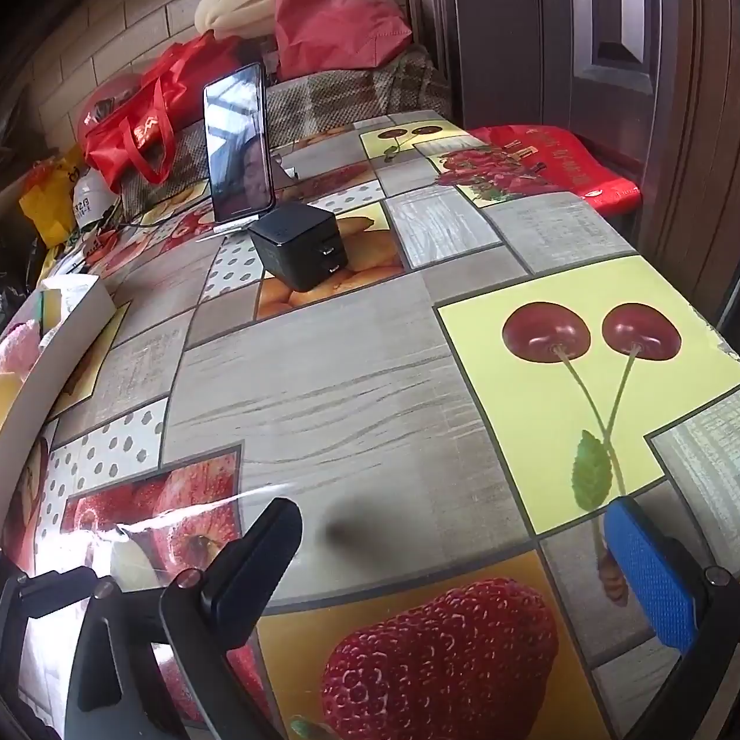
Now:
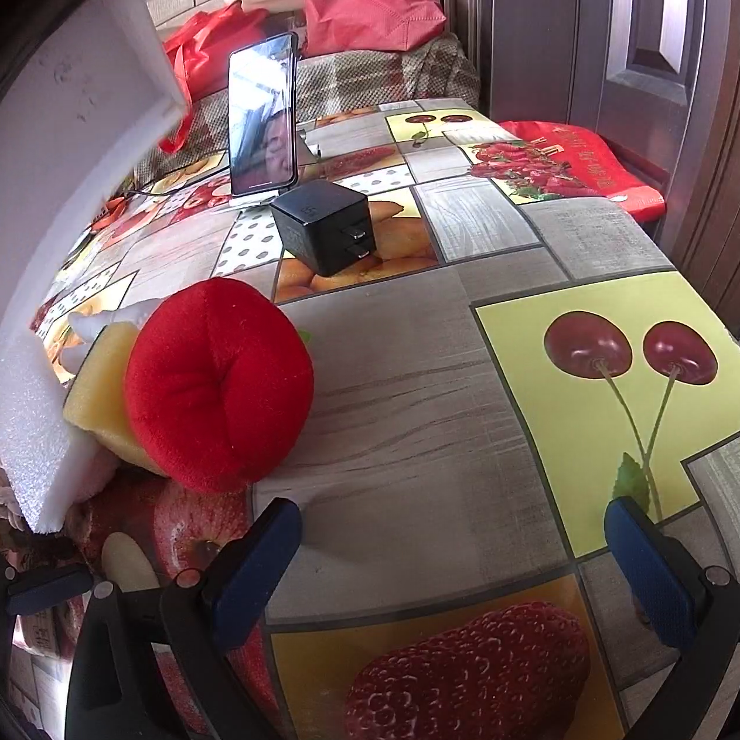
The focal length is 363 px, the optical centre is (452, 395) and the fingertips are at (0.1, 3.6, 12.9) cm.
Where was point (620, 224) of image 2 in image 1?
[581, 216]
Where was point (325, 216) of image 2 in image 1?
[295, 236]
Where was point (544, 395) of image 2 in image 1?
[501, 381]
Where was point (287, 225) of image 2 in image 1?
[265, 247]
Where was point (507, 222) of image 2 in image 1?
[469, 226]
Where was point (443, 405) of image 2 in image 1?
[406, 398]
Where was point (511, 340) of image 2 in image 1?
[470, 334]
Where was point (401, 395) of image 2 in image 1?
[367, 393]
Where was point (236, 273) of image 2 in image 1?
[222, 295]
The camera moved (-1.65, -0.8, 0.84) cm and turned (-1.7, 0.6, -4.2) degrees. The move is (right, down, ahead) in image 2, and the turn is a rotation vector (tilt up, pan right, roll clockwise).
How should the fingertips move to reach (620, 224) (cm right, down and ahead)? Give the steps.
Match in image 1: (581, 216)
Lens distortion: too large to triangulate
Depth by eye ≈ 19.5 cm
Right of the camera ≈ 10.8 cm
Down from the camera ≈ -10.9 cm
Offset = (right, down, depth) − fingertips = (10.8, -10.9, 19.5) − (0.1, 3.6, 12.9) = (10.7, -14.5, 6.6) cm
Would the fingertips close on that exact spot? no
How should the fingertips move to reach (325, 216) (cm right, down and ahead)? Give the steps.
Match in image 1: (295, 236)
Lens distortion: too large to triangulate
Depth by eye ≈ 16.2 cm
Right of the camera ≈ -6.6 cm
Down from the camera ≈ -9.2 cm
Offset = (right, down, depth) − fingertips = (-6.6, -9.2, 16.2) − (0.1, 3.6, 12.9) = (-6.7, -12.8, 3.3) cm
Would the fingertips close on that exact spot? no
